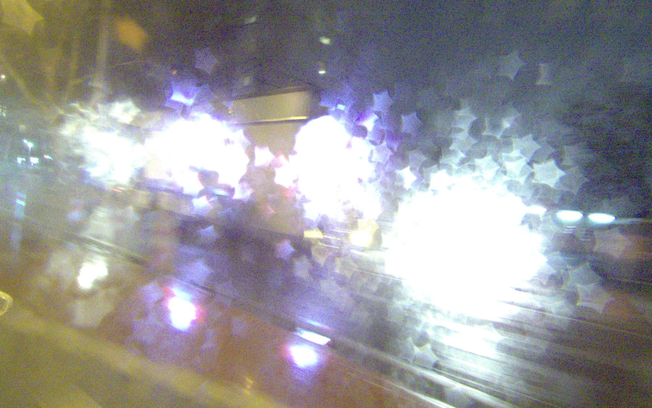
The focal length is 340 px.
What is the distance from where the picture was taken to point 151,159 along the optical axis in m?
14.8

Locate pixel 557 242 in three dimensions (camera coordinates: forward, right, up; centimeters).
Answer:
(3167, 2173, -269)

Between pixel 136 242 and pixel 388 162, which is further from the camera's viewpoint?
pixel 388 162

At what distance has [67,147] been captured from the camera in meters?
17.3

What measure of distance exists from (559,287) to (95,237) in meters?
11.5

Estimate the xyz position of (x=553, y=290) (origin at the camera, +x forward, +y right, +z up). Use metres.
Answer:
(8.14, 5.48, -1.82)

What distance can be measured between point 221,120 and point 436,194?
42.1 ft

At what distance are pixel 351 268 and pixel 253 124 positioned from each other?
5.86 metres

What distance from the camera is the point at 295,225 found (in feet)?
32.4

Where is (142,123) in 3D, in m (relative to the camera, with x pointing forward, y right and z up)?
(15.11, -8.35, 3.88)

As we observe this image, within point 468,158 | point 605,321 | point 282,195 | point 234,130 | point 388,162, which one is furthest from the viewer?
point 468,158

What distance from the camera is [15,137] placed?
7041 centimetres

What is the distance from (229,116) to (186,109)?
284 cm

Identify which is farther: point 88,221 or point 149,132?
point 149,132

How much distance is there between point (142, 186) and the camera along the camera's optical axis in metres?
12.1

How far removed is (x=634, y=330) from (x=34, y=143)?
318ft

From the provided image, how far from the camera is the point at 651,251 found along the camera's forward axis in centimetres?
1215

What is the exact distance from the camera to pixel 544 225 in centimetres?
3935

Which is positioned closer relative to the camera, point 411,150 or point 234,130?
point 234,130

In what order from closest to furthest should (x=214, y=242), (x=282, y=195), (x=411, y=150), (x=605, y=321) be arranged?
1. (x=605, y=321)
2. (x=214, y=242)
3. (x=282, y=195)
4. (x=411, y=150)

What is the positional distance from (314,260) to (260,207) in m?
3.26

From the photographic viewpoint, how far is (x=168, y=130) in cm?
1396

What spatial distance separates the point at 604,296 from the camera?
8456 millimetres
